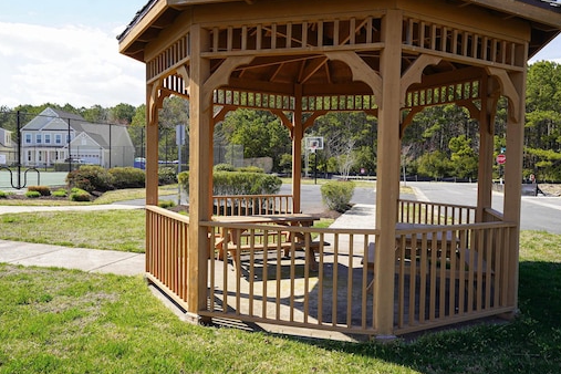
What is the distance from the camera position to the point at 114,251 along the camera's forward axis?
810 cm

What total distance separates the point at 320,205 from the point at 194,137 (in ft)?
45.1

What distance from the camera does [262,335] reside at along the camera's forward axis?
423 centimetres

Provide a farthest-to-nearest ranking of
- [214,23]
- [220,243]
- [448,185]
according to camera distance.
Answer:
[448,185]
[220,243]
[214,23]

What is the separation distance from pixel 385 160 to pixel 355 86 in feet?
15.2

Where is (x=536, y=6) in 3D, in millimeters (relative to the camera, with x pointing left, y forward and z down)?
(-2569, 4489, -1819)

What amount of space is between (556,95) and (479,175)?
4434 centimetres

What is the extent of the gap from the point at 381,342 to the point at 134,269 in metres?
4.20

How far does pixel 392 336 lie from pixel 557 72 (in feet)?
168

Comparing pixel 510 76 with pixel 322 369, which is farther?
pixel 510 76

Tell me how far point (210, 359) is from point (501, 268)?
345cm

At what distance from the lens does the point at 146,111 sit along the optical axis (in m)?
6.11

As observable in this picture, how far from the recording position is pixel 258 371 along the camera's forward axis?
11.5 ft

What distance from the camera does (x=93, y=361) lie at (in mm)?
3563

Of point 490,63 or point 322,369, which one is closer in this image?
point 322,369

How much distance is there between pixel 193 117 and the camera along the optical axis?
4.51m

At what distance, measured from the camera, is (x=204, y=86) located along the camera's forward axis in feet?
14.6

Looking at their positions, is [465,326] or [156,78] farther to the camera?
[156,78]

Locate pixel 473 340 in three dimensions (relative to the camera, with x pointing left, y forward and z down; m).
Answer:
(-1.84, 4.26, 1.47)

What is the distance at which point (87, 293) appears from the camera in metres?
5.43

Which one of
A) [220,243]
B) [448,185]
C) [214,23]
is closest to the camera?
[214,23]

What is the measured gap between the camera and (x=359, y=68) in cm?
404

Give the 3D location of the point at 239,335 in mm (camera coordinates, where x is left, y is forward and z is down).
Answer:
(392, 4228, 1422)
